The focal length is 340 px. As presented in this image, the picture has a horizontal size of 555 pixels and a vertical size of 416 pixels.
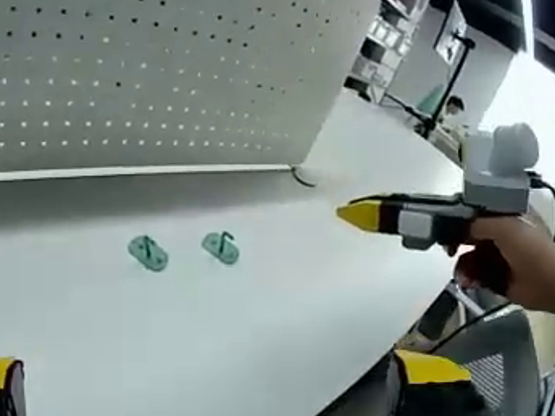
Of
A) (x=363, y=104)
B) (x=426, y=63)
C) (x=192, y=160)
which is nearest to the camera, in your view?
(x=192, y=160)

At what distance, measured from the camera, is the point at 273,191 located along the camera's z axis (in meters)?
0.567

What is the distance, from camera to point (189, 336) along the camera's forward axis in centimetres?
28.8

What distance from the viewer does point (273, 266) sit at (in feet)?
1.374

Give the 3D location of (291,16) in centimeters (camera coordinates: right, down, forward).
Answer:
(3.0, -26.1, 42.0)

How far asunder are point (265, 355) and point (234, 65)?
351mm

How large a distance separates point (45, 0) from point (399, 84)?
18.048ft

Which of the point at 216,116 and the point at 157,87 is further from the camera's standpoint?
the point at 216,116

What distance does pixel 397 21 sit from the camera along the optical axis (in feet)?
13.504

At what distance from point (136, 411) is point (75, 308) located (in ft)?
0.350

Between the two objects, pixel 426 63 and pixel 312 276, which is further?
pixel 426 63

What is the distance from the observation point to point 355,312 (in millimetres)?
421

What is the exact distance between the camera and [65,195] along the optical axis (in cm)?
34.1

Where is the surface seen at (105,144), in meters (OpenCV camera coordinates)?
(-0.208, -0.079, 0.375)

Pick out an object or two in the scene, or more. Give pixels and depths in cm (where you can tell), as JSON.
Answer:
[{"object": "chair", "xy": [491, 342]}, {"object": "white pegboard mounting plate", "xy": [55, 44], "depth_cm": 25.6}]

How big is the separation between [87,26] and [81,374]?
0.323 meters

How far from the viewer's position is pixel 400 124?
1.866 m

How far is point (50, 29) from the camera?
9.54 inches
